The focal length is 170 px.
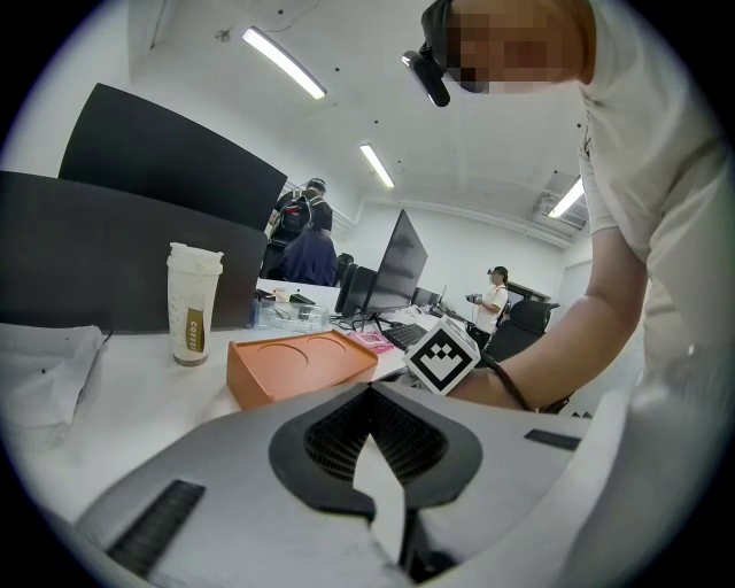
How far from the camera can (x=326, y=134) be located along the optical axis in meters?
2.651

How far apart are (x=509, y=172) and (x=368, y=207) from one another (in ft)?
10.980

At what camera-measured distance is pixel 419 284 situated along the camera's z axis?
3.740 m

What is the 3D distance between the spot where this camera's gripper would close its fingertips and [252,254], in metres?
0.395

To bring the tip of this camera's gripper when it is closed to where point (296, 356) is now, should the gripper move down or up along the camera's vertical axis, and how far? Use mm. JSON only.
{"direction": "down", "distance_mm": 54}

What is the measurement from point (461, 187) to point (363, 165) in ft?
7.363

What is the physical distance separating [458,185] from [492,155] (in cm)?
109.7

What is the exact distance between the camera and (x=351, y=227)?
14.989 feet

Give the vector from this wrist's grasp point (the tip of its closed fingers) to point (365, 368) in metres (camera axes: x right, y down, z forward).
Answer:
(-0.012, 0.091, 0.205)

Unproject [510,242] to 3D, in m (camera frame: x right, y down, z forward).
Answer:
(2.996, -1.052, 2.964)

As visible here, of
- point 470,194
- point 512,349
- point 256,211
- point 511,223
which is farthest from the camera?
point 470,194

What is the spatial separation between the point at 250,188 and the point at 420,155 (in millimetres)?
3542

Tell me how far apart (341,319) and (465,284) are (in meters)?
3.374

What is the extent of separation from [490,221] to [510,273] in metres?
1.154

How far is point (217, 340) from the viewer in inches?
12.13

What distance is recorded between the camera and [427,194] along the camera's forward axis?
363.4cm

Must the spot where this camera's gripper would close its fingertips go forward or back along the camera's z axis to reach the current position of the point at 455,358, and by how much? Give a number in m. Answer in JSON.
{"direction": "forward", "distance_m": 0.064}

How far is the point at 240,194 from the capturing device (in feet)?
1.308

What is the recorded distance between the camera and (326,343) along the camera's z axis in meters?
0.354

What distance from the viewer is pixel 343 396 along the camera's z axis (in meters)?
0.084

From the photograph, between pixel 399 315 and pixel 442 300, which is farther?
pixel 442 300

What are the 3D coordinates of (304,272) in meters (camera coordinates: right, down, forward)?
(-0.507, -0.163, 1.347)

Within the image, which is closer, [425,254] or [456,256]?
[425,254]

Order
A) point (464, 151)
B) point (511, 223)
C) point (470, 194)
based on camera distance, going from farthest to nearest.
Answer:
point (470, 194)
point (511, 223)
point (464, 151)

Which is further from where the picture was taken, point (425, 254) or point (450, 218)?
point (450, 218)

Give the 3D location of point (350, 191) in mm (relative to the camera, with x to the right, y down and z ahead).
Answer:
(-438, -2640, 4105)

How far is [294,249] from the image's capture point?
1.262m
